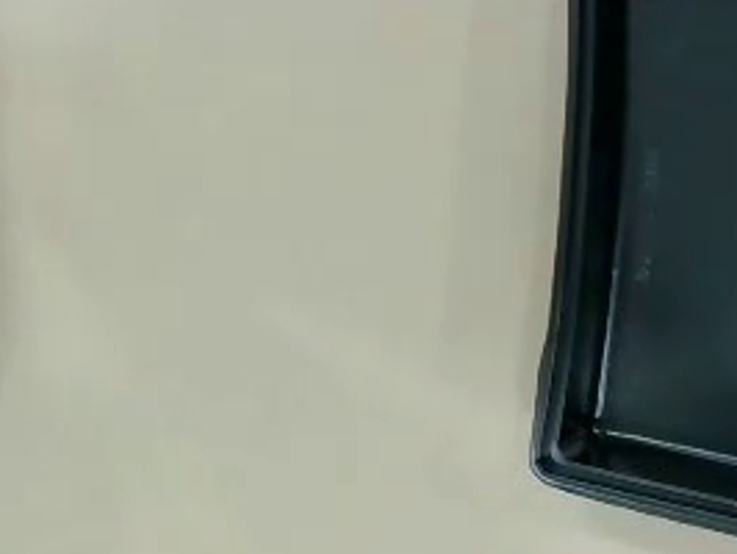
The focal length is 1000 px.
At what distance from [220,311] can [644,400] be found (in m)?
0.196

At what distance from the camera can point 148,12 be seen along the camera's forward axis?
1.460ft

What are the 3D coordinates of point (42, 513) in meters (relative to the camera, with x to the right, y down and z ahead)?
(-0.182, 0.135, 0.528)

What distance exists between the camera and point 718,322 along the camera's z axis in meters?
0.320

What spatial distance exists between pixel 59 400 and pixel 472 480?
0.796 feet

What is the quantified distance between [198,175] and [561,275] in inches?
7.46

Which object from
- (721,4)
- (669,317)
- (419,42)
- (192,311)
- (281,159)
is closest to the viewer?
(721,4)

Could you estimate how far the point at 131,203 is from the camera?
464 mm

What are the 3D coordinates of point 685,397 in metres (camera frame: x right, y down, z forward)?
(0.110, 0.040, 0.328)

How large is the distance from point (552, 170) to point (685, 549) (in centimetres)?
14.2

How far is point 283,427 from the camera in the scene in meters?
0.427

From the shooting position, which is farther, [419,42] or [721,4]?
[419,42]

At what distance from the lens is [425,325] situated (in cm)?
38.4

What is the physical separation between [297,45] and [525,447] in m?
0.185

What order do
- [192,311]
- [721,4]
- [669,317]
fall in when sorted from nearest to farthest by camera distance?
[721,4] → [669,317] → [192,311]

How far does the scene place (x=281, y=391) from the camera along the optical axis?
42.5cm

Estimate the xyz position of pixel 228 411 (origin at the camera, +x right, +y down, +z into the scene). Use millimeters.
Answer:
(-63, 61, 444)

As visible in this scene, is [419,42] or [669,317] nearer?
[669,317]

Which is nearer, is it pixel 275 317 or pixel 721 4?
pixel 721 4

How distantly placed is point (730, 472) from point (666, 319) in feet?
0.182

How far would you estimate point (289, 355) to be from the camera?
42.1 cm

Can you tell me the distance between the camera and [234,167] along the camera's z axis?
0.427m

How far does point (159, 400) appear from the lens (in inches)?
18.34
